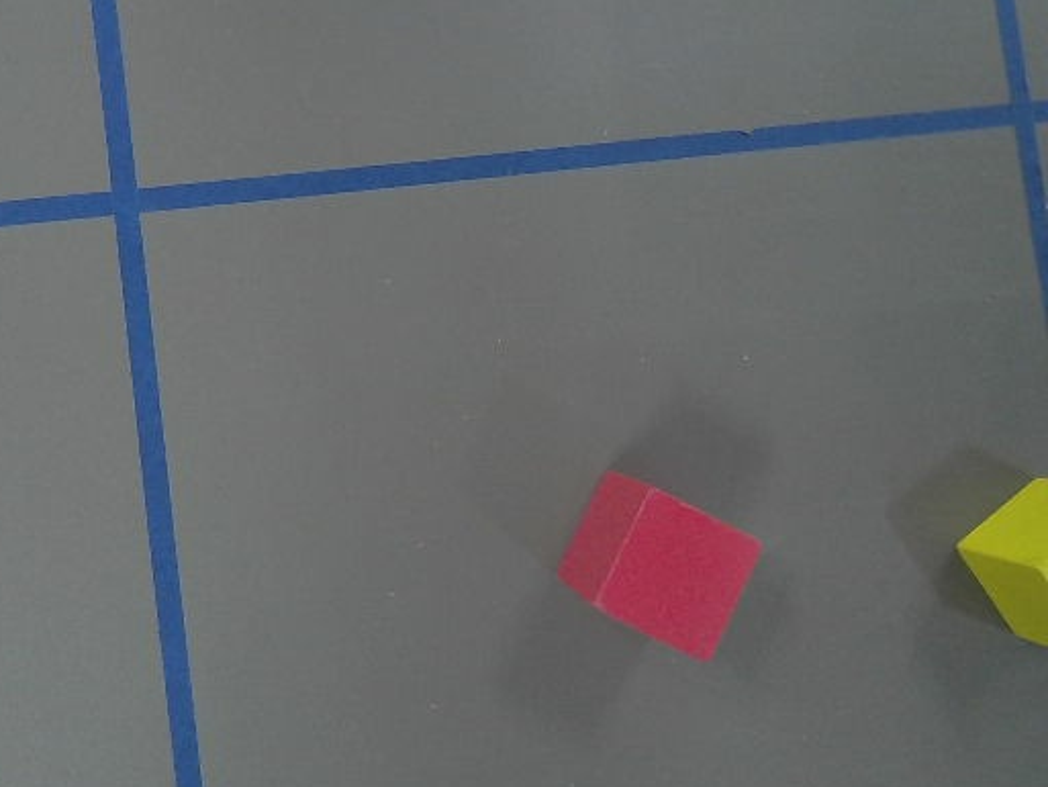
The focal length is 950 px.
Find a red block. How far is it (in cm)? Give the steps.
Location: (664, 567)
Opposite edges: (580, 525), (736, 603)
Apparent span = sqrt((736 - 580)**2 + (603 - 525)**2) = 174 px
Physical span ~ 6.5 cm
Distance from the camera = focal length * physical span / apparent span = 950 * 6.5 / 174 = 35.5 cm
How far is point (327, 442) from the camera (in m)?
0.390
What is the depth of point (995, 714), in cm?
41.7
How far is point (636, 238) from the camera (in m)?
0.409
